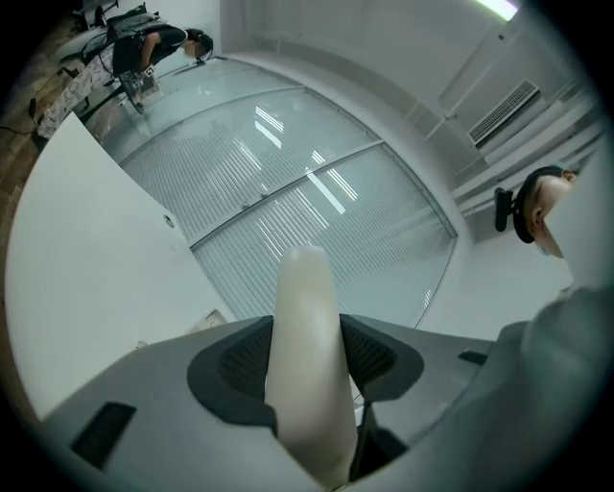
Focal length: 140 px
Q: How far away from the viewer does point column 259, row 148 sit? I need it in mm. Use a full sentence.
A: The camera sees point column 259, row 148 at a depth of 766 millimeters.
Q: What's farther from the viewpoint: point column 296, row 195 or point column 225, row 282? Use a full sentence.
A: Of the pair point column 296, row 195 and point column 225, row 282, the one farther out is point column 296, row 195.
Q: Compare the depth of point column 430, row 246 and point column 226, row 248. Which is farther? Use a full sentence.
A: Of point column 430, row 246 and point column 226, row 248, the more remote from the camera is point column 430, row 246.
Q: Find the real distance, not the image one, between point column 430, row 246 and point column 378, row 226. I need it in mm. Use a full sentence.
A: The real-world distance between point column 430, row 246 and point column 378, row 226 is approximately 478 millimeters.
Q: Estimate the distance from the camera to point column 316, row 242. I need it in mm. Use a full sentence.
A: The z-distance from the camera to point column 316, row 242 is 693 millimeters.
